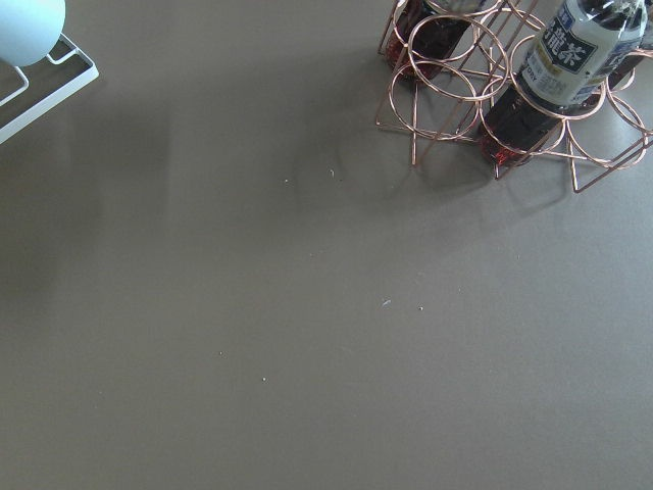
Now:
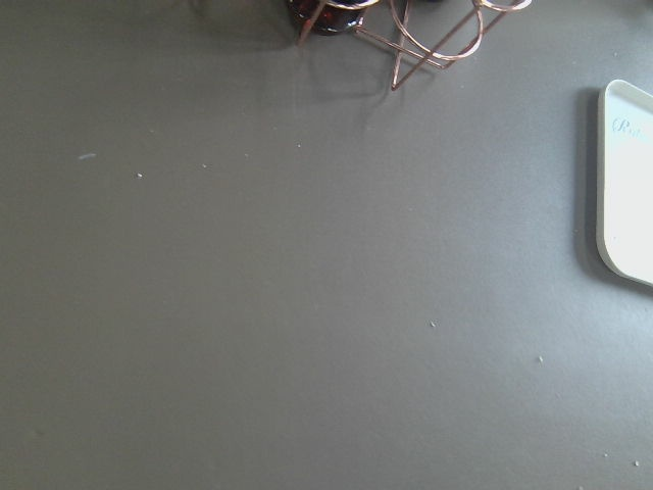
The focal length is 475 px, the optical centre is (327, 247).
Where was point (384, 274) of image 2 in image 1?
[610, 344]
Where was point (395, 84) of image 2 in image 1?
[577, 189]
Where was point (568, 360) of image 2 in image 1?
out of view
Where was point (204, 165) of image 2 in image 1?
[459, 290]
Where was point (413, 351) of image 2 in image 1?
[651, 404]
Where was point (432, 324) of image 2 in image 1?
out of view
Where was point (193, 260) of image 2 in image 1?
[472, 363]
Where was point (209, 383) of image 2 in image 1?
[508, 454]
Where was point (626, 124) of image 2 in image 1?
out of view
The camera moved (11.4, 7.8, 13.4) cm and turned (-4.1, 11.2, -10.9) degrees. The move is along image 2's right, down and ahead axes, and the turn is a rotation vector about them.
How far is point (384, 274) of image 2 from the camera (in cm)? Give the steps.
Same point in image 1: (610, 344)
Lens distortion: small
Corrected for the turn = (610, 344) rotated by (4.1, -11.2, 10.9) degrees = (476, 341)
Shift in x = 476 − 384 = 92 px
Pixels from centre = 476 − 327 = 149 px
Depth = (focal length × move right − pixels from centre × move ahead) / shift = (475 × 11.4 − 149 × 13.4) / 92 = (5415 − 1996.6) / 92 = 3418.4 / 92 = 37.2 cm
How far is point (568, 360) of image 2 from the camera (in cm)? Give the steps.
Same point in image 1: out of view, so can't triangulate
Estimated depth ≈ 42.4 cm
